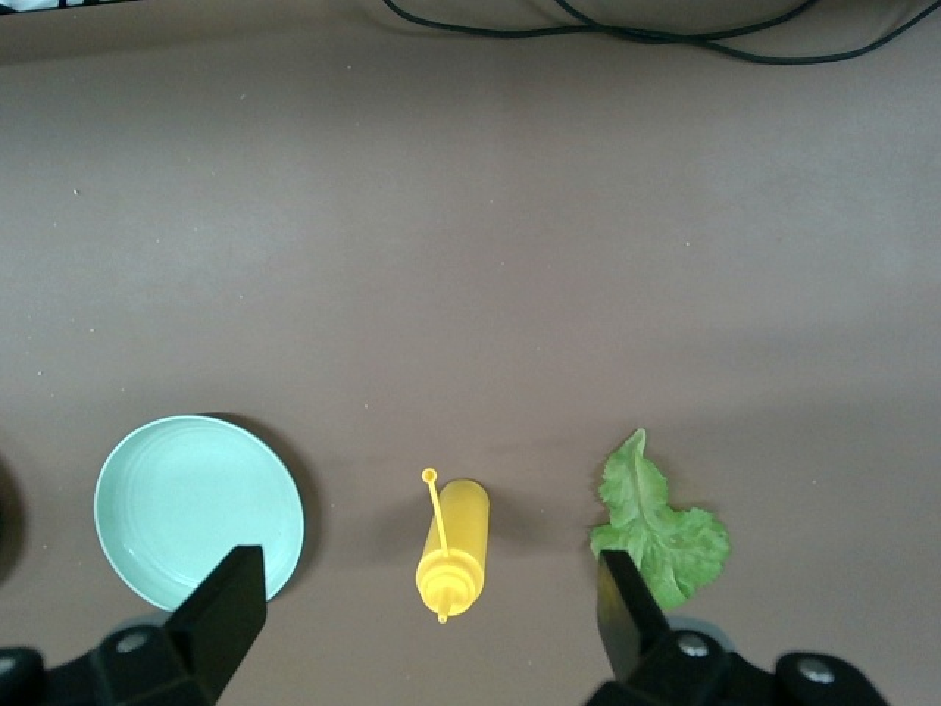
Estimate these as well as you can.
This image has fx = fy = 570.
Sideways, where's the green lettuce leaf at (681, 547) compared to the fingertips?
Answer: right 0.202 m
Say whether the yellow squeeze bottle at (449, 577) is less than 0.34 m from the pincer tips.
Answer: yep
Looking down the gripper's axis, how far ahead of the tips is the green lettuce leaf at (681, 547)?
Answer: 0.333 m
